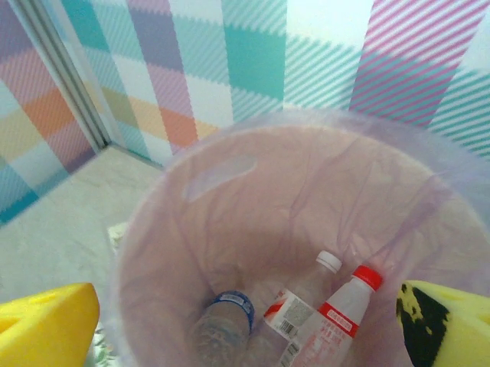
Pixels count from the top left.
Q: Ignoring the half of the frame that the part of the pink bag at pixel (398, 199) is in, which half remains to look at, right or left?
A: left
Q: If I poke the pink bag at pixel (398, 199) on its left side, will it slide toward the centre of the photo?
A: no
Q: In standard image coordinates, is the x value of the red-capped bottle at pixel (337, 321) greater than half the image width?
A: yes
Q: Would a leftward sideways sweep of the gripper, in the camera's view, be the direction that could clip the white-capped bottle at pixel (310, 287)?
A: no
